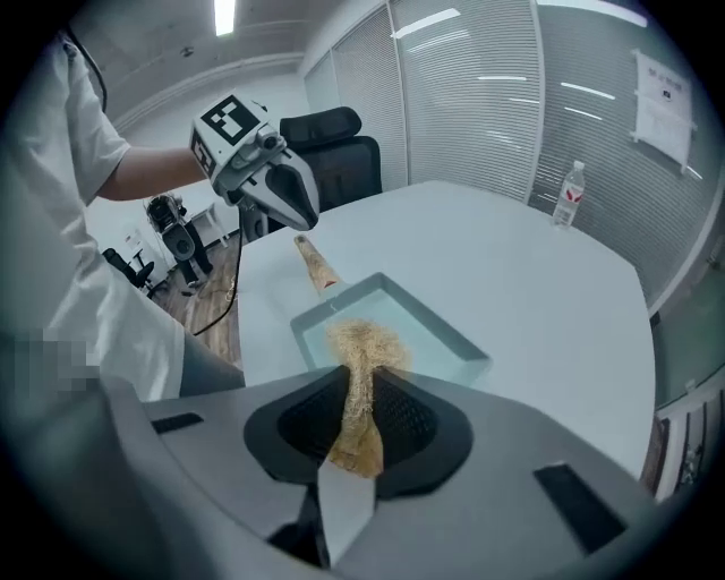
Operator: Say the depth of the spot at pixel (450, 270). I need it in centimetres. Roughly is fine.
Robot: ~27 centimetres
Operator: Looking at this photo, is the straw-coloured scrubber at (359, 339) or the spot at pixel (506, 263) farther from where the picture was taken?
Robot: the spot at pixel (506, 263)
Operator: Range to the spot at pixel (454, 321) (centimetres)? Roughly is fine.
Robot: ~20 centimetres
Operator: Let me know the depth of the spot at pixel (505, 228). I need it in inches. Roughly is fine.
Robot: ~13 inches
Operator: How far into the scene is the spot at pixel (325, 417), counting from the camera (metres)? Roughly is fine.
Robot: ~0.07 metres
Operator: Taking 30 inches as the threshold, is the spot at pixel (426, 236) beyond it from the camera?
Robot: no
